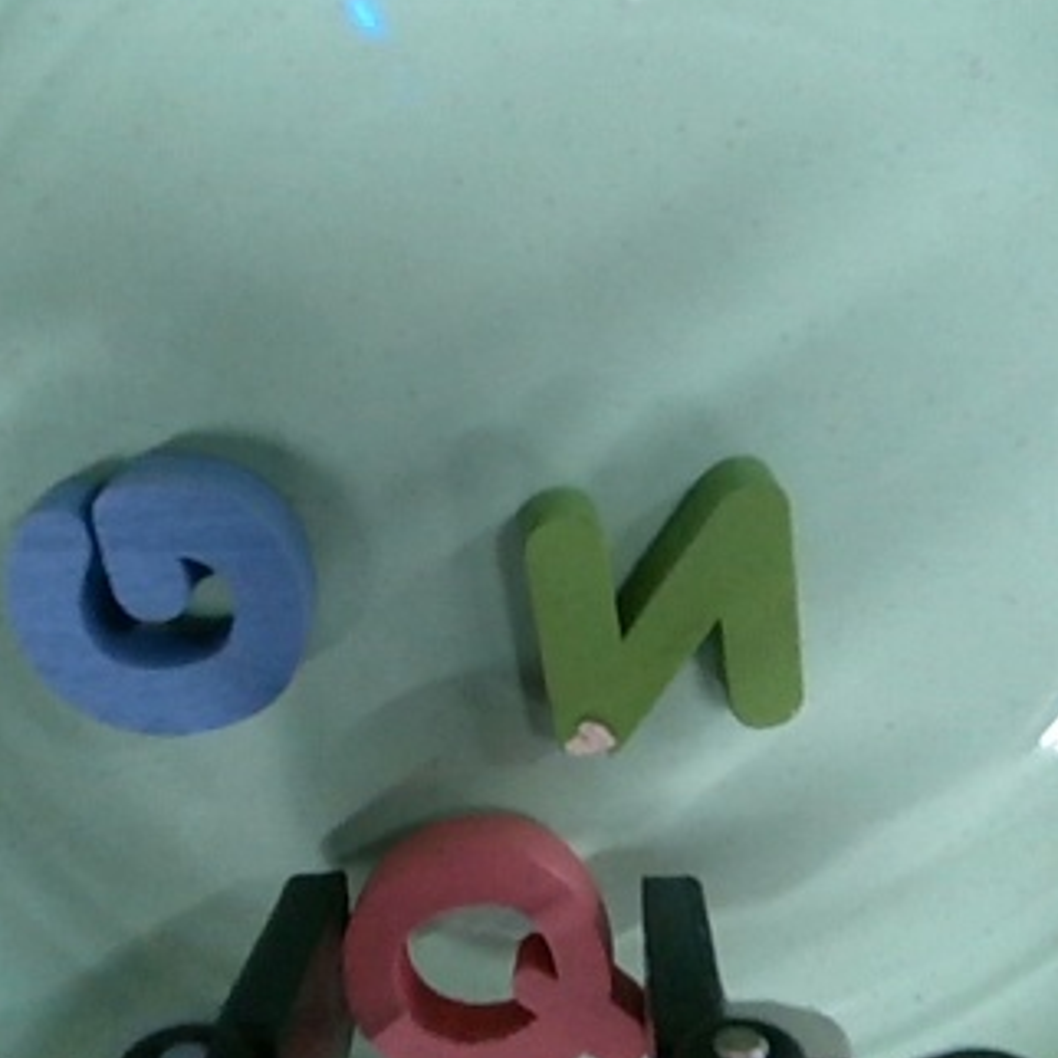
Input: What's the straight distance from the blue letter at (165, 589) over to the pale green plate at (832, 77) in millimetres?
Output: ~86 mm
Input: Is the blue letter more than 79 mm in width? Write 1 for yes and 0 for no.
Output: 0
